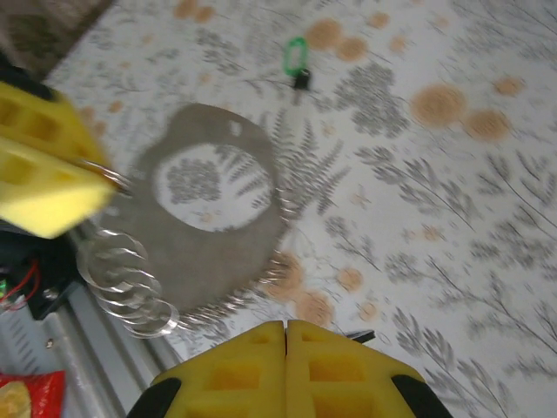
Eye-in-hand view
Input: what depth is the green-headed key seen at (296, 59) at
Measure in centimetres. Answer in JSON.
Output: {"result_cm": 35.3}
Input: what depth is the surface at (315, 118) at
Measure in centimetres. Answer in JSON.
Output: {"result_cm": 32.3}
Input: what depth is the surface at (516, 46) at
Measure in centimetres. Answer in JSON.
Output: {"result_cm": 27.6}
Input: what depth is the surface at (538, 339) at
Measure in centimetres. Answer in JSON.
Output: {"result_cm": 21.1}
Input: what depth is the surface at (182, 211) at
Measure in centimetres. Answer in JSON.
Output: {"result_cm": 34.3}
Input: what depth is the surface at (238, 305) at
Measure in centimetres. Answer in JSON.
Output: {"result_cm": 29.3}
